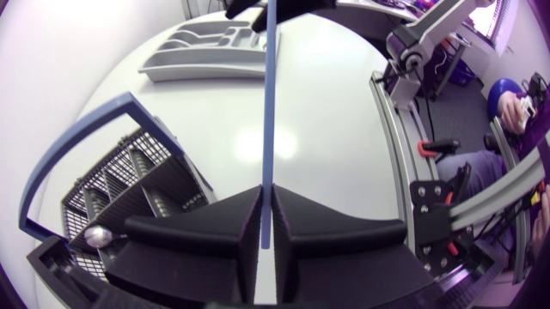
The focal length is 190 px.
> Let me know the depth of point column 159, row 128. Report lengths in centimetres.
It's roughly 14.8 centimetres from the lens.
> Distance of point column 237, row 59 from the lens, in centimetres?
It's about 46.1 centimetres away.
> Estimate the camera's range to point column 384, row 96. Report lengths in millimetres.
336 millimetres.
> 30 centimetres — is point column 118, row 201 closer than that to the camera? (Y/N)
Y
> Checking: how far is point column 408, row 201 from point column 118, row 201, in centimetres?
Best guess: 38.2 centimetres.
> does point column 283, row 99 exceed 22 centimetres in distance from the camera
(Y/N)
Y
